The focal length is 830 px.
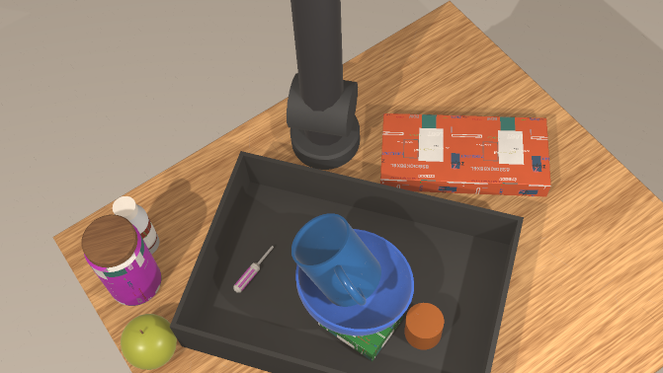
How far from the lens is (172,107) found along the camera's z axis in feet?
6.993

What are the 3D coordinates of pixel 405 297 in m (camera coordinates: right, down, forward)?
(0.090, 0.136, 1.017)

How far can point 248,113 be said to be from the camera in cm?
211.1

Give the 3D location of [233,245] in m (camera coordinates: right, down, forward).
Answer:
(-0.134, 0.080, 1.130)

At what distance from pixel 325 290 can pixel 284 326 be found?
0.109 metres

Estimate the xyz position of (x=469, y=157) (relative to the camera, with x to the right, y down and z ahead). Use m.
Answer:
(0.189, -0.040, 1.147)

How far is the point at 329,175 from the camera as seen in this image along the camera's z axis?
109.4 cm

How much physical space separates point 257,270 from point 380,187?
198 mm

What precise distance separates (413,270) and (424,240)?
0.047 m

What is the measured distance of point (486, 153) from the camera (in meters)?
1.149

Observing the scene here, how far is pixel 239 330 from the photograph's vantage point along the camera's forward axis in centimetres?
107.0

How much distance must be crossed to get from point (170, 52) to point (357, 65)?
42.18 inches

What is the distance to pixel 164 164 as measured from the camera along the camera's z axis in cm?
204.7

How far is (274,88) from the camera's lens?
7.042 feet

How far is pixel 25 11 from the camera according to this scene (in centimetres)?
231.5

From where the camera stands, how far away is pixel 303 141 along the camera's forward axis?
1.169m

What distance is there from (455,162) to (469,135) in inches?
1.89

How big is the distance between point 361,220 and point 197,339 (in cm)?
28.1
